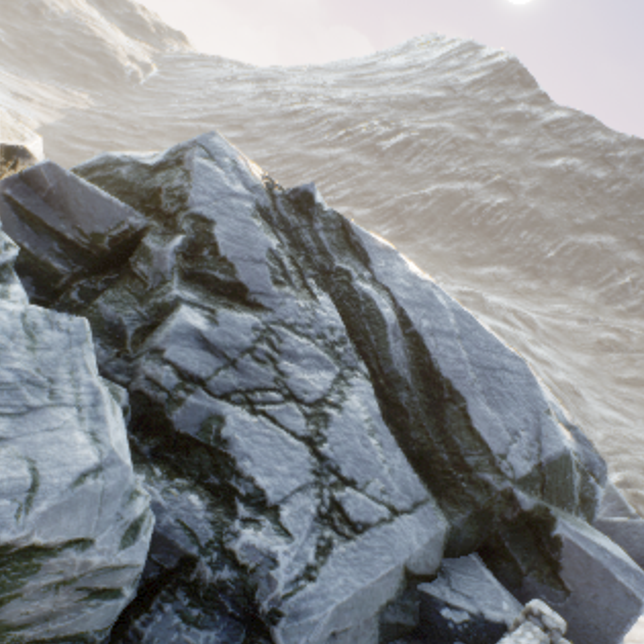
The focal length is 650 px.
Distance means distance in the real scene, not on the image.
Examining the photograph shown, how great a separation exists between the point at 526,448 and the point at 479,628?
408 centimetres

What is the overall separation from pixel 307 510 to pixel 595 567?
6.69 metres

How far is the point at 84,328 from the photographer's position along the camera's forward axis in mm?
10155

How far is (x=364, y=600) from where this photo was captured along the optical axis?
1019cm

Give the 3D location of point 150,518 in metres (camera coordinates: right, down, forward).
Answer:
(-2.28, 2.63, 8.90)

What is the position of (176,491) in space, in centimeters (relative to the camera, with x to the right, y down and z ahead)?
(-222, 263, 1024)

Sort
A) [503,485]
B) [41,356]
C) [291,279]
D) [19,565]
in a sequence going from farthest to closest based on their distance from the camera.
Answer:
[291,279]
[503,485]
[41,356]
[19,565]

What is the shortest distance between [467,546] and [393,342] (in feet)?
15.0

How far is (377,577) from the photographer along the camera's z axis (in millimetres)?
10192

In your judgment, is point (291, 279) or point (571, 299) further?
point (571, 299)

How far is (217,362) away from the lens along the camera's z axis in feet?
38.6

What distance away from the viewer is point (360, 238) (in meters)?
16.3

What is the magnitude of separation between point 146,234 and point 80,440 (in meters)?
7.09

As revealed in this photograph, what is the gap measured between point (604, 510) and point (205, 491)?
17.0 metres

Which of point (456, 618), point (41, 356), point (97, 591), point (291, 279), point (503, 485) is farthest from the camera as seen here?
point (291, 279)

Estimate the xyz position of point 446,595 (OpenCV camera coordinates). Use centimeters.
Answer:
(239, 520, 1231)

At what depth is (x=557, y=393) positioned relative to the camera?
1691 inches

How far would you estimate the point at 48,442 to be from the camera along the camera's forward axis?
803cm

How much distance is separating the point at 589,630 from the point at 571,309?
61712 millimetres

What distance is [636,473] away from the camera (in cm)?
3796

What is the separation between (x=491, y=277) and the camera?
74840mm

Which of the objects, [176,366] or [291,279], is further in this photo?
[291,279]

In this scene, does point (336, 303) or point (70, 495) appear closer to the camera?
point (70, 495)
